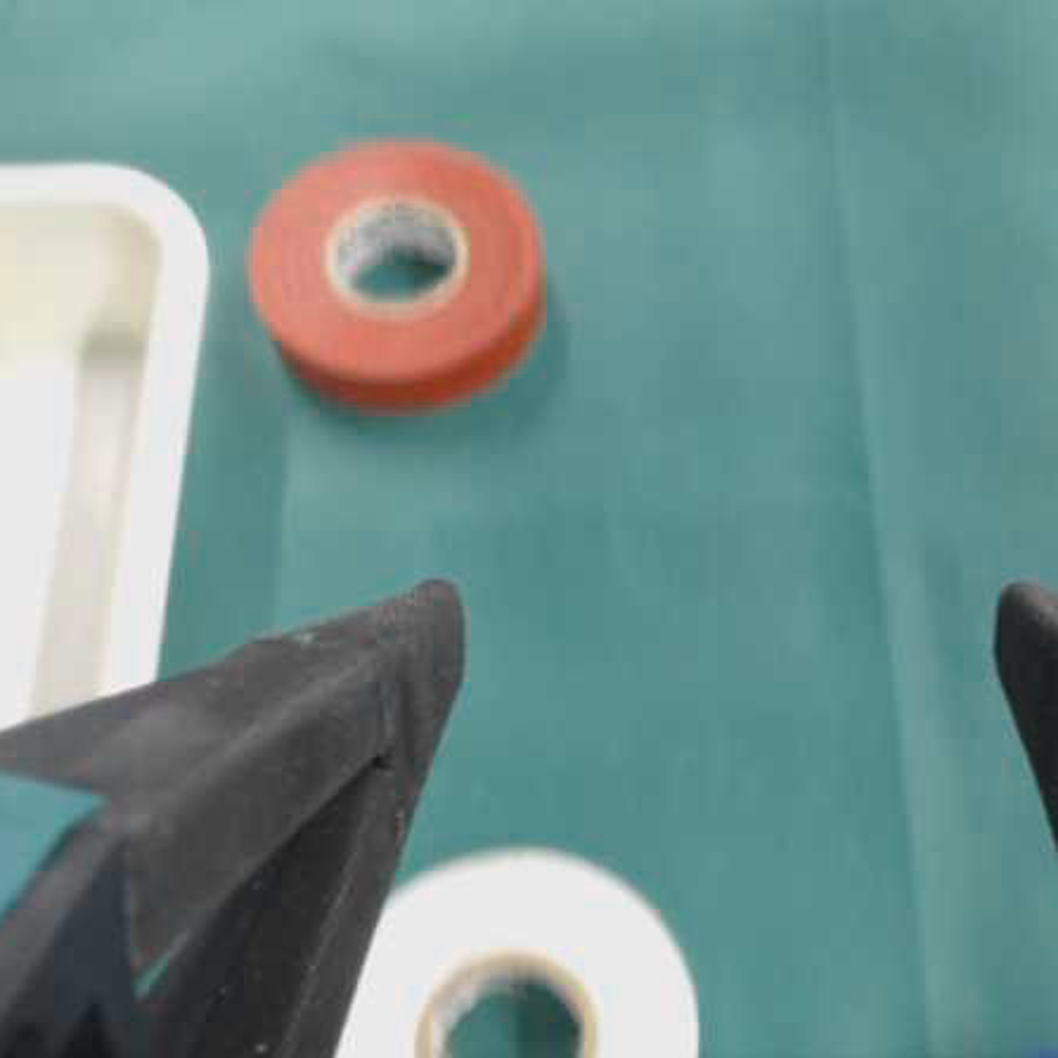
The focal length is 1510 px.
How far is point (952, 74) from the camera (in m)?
0.45
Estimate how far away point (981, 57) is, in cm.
45.4
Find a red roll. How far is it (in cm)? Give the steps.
Position in the image: (429, 202)
Opposite edges: (253, 294), (539, 258)
Span in pixels = √((539 − 253)² + (294 − 258)²) = 288 px
True span ≈ 7.4 cm
Depth = focal length × true span ÷ span in pixels = 1510 × 7.4 ÷ 288 = 38.8 cm
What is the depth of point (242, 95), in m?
0.44
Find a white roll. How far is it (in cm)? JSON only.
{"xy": [486, 921], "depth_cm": 31.7}
